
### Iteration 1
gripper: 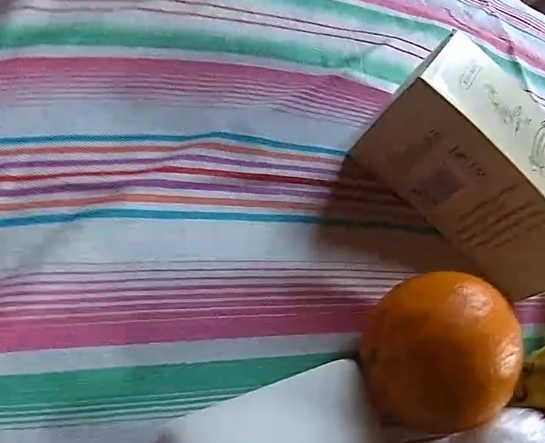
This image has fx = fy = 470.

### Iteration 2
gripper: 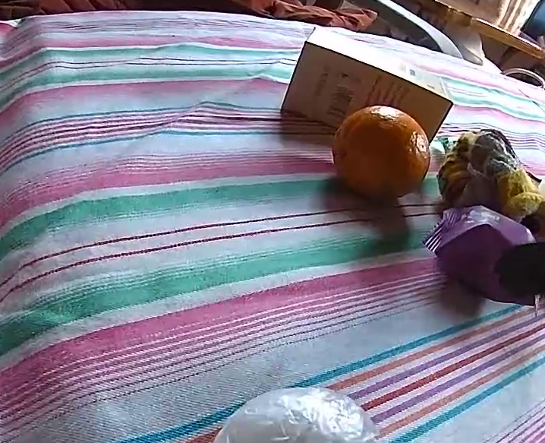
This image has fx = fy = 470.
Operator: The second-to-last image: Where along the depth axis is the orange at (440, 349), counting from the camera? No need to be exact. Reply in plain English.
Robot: That's 11 centimeters.
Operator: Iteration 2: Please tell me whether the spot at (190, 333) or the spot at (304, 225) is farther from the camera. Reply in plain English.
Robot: That's the spot at (304, 225).
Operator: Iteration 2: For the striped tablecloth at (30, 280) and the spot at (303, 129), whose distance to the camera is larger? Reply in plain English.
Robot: Probably the spot at (303, 129).
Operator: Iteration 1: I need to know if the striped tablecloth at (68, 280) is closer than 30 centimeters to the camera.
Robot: yep
